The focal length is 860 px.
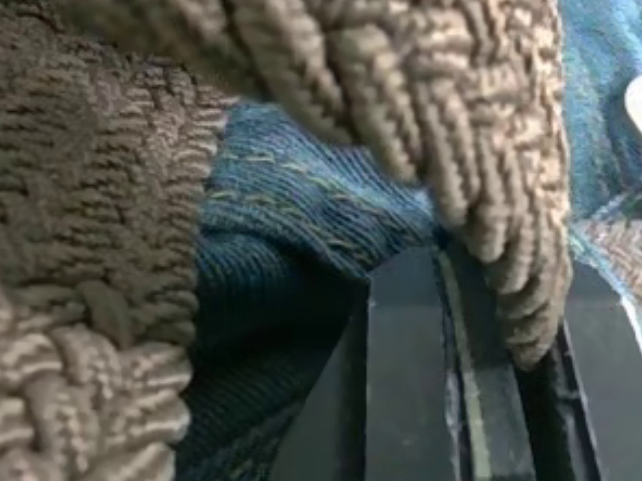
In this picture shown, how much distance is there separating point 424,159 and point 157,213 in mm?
34

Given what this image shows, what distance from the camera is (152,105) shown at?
9.3cm

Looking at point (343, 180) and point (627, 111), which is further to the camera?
point (627, 111)

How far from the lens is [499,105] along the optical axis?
0.063 metres

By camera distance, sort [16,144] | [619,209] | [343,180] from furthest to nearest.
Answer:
[619,209] > [343,180] > [16,144]

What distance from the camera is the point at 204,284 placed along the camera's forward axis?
0.092 m

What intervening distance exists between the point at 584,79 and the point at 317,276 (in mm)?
87

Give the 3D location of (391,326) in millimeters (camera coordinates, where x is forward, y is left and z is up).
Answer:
(73, -6, -7)

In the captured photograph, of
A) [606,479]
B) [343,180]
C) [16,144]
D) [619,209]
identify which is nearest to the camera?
[606,479]

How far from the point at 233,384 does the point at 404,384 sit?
0.032m

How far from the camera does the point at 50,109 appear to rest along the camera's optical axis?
0.085 m

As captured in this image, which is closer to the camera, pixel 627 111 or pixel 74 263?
pixel 74 263

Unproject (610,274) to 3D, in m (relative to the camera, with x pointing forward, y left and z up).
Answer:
(0.121, -0.042, -0.005)

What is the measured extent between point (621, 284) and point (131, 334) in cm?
7.7

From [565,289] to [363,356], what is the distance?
0.018 meters

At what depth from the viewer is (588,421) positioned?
0.062 metres

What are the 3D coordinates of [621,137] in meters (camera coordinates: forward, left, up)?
(0.160, -0.058, 0.020)

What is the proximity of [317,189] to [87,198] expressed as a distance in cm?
2.9

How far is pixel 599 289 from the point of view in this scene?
7.5cm

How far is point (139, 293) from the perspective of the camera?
7.8 cm

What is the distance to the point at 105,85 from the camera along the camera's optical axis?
0.090 m

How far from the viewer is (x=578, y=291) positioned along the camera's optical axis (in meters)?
0.074
